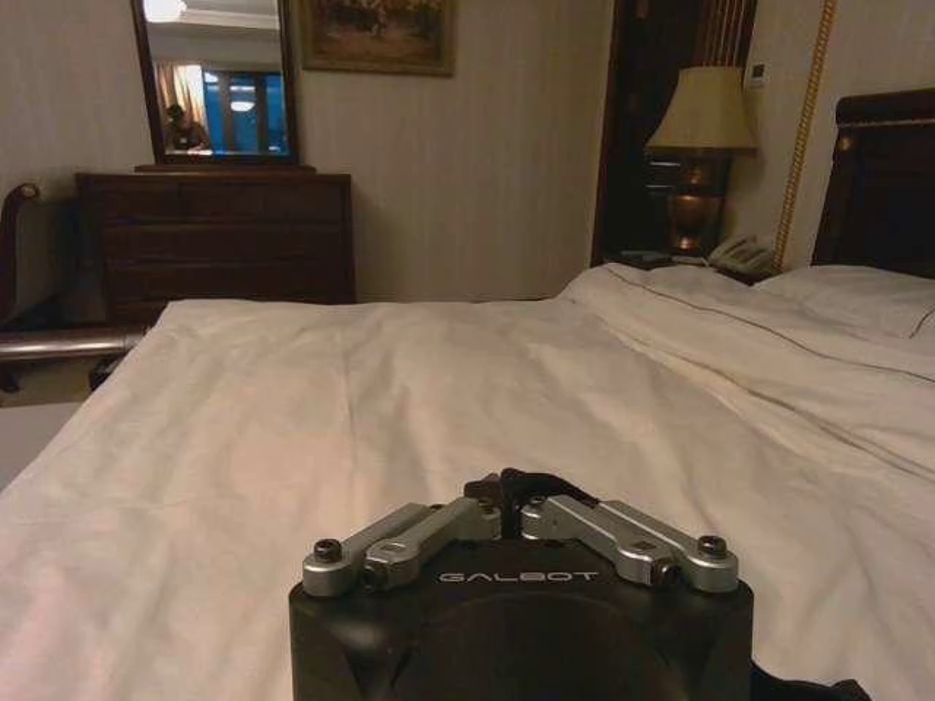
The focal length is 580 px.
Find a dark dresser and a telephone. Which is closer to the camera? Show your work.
Dark dresser: pixel (249, 232), depth ≈ 261.4 cm
Telephone: pixel (745, 256), depth ≈ 207.1 cm
Comparison: 207.1 < 261.4
Closer: telephone
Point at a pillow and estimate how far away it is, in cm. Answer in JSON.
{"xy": [887, 303], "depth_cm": 140.9}
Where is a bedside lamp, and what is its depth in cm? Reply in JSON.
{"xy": [703, 130], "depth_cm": 211.6}
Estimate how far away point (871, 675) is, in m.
0.455
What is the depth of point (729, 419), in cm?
82.1
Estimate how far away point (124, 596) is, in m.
0.497
